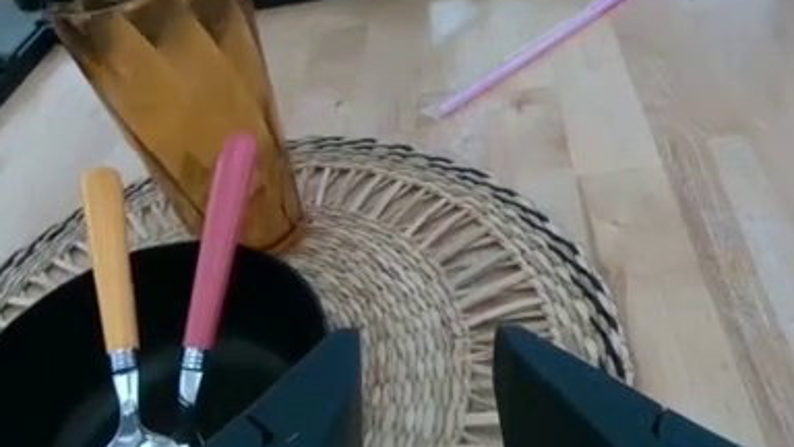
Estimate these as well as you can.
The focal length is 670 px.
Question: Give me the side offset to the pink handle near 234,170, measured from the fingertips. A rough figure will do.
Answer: Left 0.07m.

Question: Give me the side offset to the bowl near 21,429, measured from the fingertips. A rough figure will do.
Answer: Left 0.16m.

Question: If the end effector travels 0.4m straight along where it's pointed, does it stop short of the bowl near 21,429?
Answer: Nope.

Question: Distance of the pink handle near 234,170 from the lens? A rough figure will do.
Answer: 0.29m.

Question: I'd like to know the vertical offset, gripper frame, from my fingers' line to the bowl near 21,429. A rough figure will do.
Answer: Down 0.12m.

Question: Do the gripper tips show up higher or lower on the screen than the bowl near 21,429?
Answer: Higher.

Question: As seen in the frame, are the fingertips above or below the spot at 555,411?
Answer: Above.

